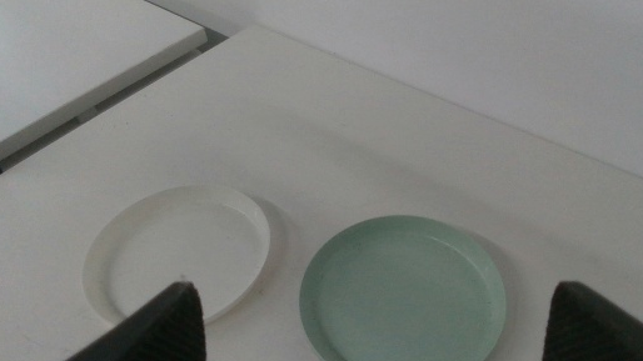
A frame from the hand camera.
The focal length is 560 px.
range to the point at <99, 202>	0.659 metres
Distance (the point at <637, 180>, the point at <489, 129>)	0.170 metres
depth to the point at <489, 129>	0.679 metres
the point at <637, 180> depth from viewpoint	0.599 metres
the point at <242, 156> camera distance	0.689 metres
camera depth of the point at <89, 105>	0.832 metres
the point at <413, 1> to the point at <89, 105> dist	0.483 metres
